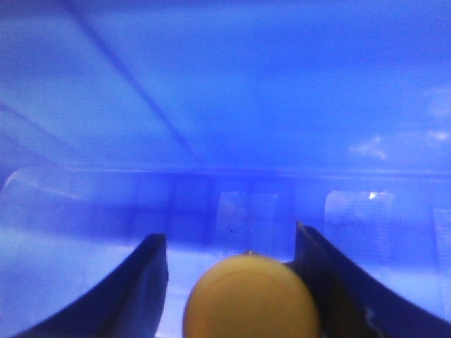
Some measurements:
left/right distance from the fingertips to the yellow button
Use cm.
Right 0.4 centimeters
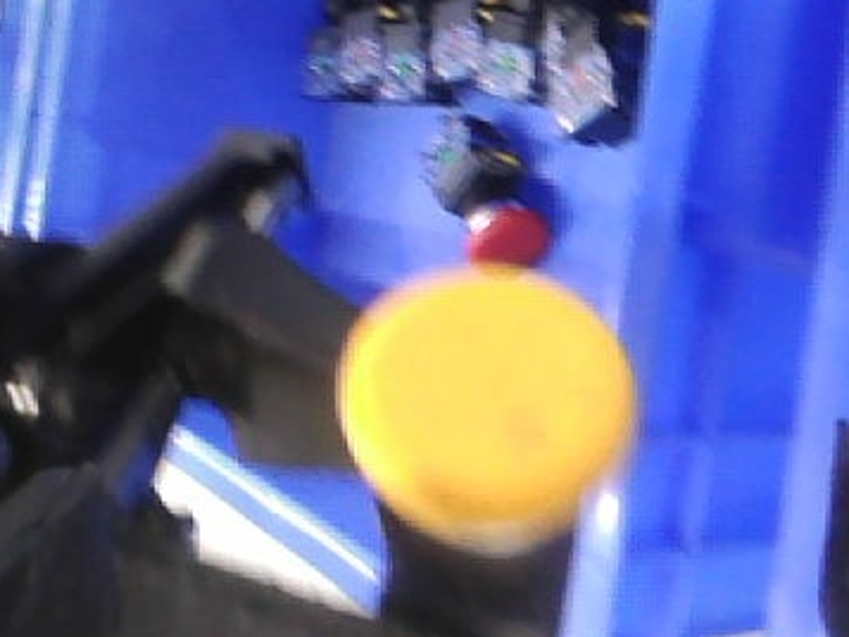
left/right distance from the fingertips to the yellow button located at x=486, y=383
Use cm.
Right 0.2 centimeters
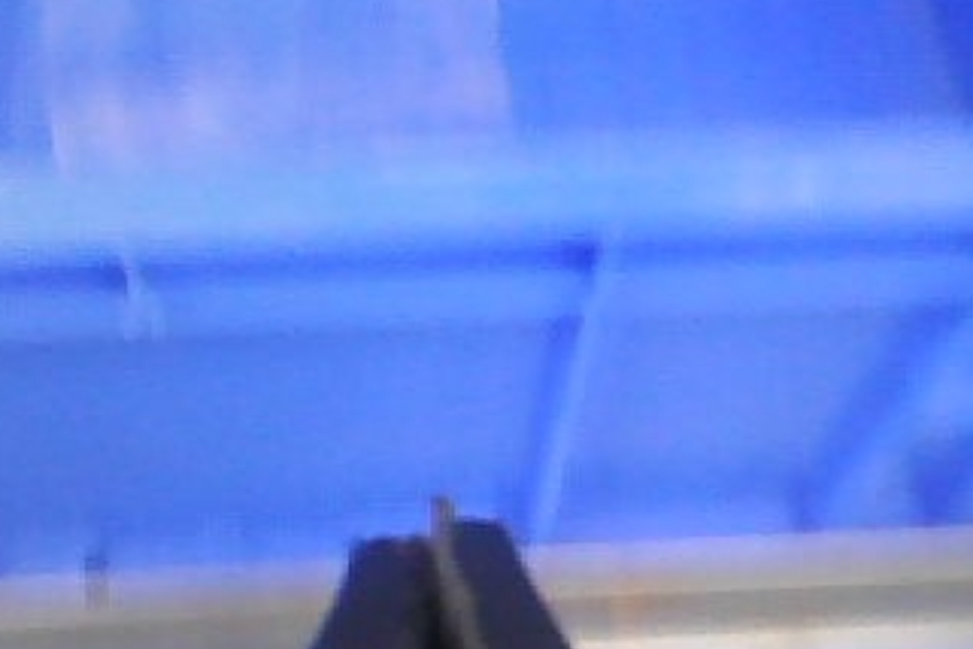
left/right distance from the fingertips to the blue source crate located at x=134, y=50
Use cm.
Left 8.4 centimeters
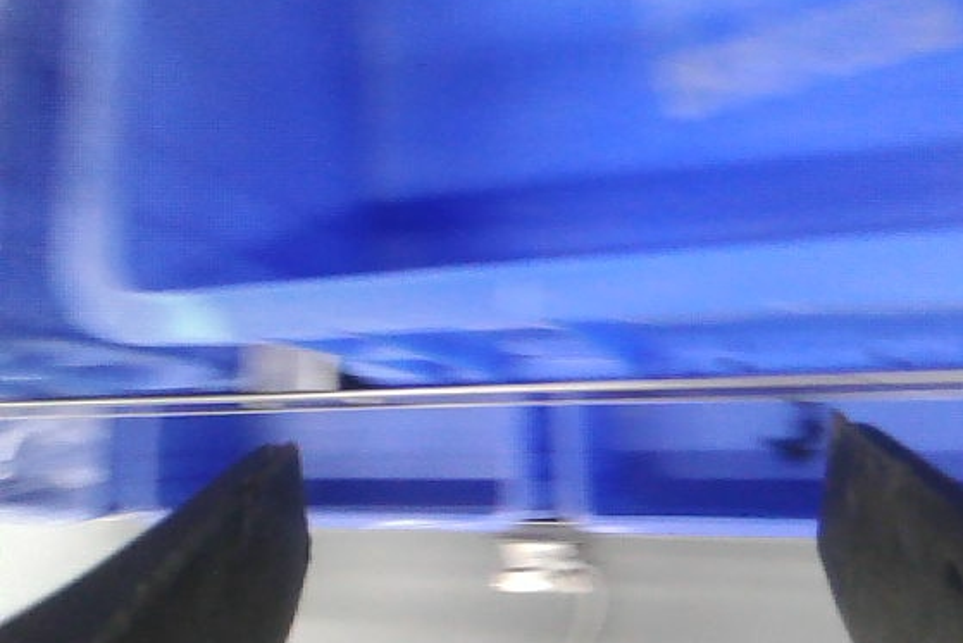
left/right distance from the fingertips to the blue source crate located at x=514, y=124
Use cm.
Left 2.1 centimeters
